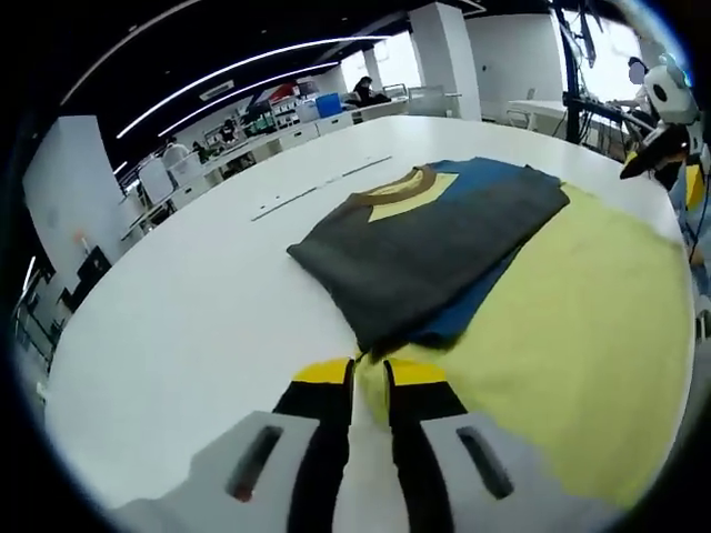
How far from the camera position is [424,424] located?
61mm

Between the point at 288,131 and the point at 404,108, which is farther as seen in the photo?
the point at 404,108

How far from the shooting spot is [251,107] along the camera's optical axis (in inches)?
171.02

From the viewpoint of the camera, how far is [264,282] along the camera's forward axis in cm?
22.1

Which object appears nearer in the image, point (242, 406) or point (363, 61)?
point (242, 406)

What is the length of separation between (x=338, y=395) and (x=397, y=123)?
889 millimetres

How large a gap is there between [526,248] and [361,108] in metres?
2.646

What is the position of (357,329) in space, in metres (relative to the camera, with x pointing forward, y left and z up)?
(0.143, 0.006, -0.042)

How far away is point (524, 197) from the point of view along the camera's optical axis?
22.3 centimetres

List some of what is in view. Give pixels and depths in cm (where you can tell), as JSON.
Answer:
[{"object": "white table", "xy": [189, 311], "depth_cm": 21.5}, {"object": "wide yellow cloth", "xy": [567, 333]}, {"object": "folded garment", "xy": [428, 250], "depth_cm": 19.4}, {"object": "thin strip", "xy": [312, 188], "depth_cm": 38.6}]

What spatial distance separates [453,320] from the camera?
0.139m

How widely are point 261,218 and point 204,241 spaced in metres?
0.128

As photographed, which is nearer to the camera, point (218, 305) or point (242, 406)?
point (242, 406)

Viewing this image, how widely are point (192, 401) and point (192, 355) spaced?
0.165 ft

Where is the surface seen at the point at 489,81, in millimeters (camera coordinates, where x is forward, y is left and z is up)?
(3220, -2518, 3691)

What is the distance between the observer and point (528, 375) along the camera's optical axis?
0.100m

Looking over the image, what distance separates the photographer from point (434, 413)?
0.068 meters

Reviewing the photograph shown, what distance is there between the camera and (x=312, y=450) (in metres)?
0.048
